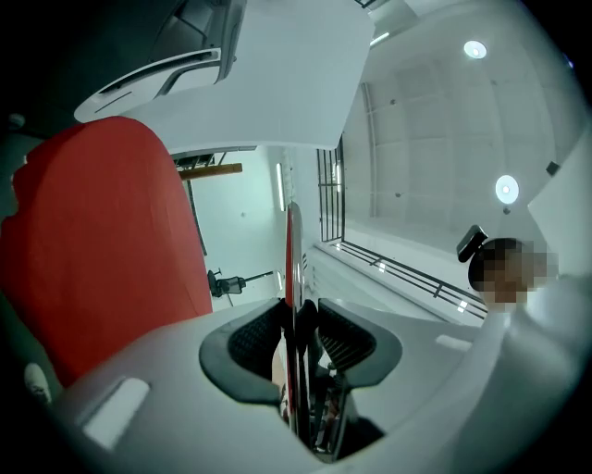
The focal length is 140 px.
Is the separation between the spot at pixel x=339, y=183 and the camera under 4.6 metres?
Yes.
depth check: the spot at pixel x=242, y=271 beyond the spot at pixel x=227, y=282?
Yes.
Give the depth of the spot at pixel x=312, y=107 relative to the camera.
Approximately 1.00 metres.
What distance is the spot at pixel x=379, y=291 from the camera at?
1.66 metres, roughly.
